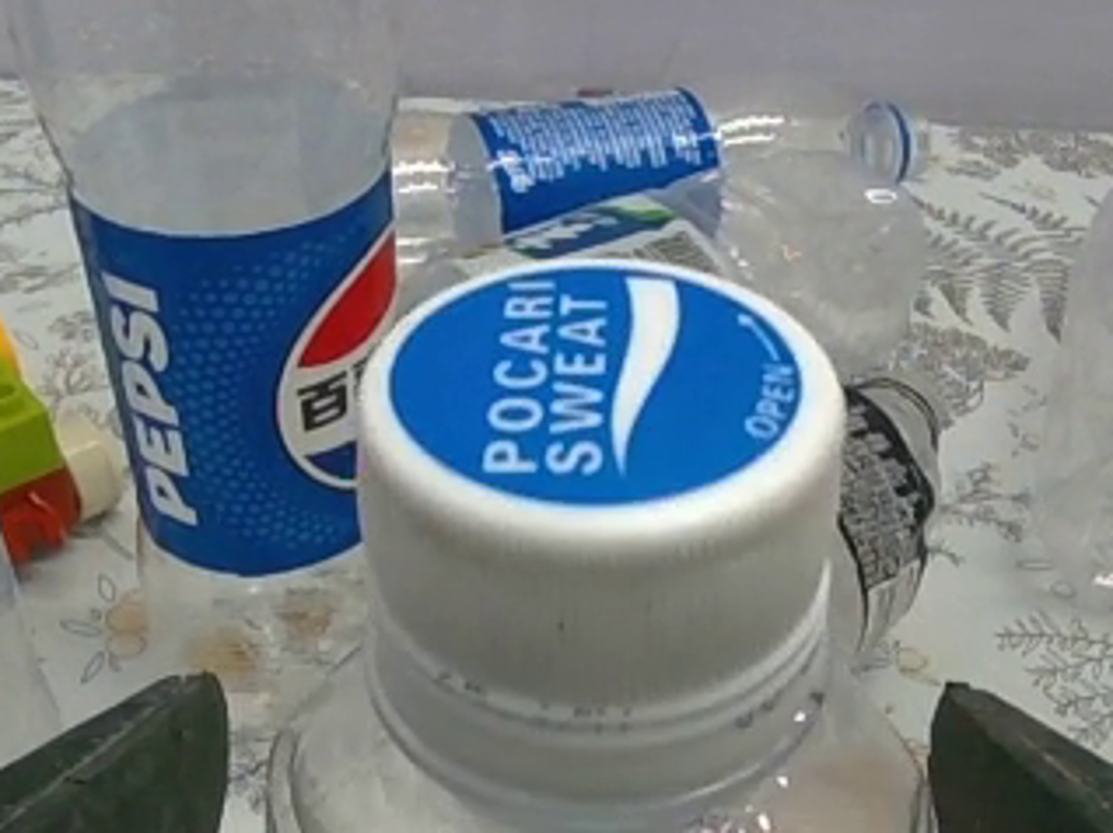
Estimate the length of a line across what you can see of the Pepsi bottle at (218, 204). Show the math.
Actual size ≈ 5.4 cm
Edges: (77, 237), (391, 164)
Size in the image = √((391 - 77)² + (237 - 164)²) = 322 px
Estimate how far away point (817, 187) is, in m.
0.47
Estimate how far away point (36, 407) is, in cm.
33.9
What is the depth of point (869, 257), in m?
0.48
